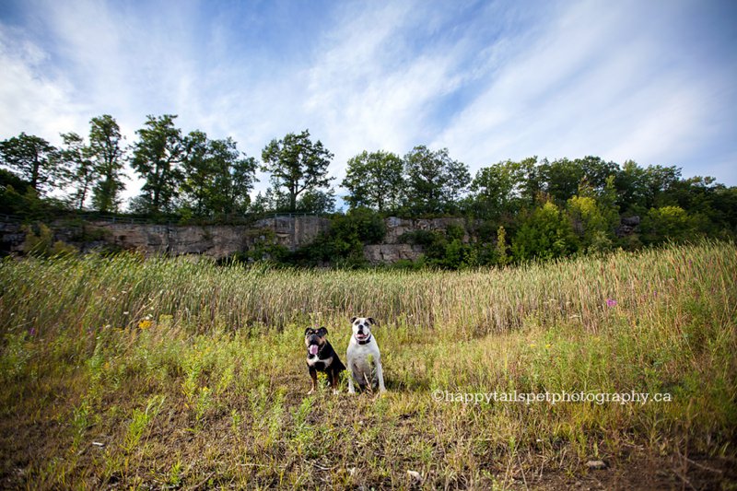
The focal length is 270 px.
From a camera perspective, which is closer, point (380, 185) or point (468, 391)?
point (468, 391)

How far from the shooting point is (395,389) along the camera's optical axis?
3.49 metres

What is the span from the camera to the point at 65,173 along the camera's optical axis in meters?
25.4

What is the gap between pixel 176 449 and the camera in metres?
2.18

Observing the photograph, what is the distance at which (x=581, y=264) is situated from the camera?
779 cm

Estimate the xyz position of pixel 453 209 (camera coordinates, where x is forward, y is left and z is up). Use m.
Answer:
(30.83, -9.62, 4.06)

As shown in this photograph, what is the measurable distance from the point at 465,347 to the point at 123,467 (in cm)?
469

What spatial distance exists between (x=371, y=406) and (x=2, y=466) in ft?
9.24

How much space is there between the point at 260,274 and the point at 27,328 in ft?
20.3

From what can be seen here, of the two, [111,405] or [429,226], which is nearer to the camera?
[111,405]

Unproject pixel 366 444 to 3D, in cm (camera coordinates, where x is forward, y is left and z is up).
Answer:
(229, 2, -167)

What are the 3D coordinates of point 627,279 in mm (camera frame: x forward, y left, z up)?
(5859, -5565, -732)

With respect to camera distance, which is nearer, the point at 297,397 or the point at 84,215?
the point at 297,397

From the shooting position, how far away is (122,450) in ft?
6.96

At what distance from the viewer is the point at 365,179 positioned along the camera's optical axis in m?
34.0

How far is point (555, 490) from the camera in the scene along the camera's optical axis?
1789mm

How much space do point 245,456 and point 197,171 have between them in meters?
33.1

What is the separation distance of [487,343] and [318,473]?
168 inches

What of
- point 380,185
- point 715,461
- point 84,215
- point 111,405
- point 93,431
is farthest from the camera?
point 380,185

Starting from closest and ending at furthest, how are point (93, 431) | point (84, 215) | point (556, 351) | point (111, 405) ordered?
point (93, 431), point (111, 405), point (556, 351), point (84, 215)

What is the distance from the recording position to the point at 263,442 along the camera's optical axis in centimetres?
220

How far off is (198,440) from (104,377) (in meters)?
2.31

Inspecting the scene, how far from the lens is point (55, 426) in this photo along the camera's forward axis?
2.43 meters
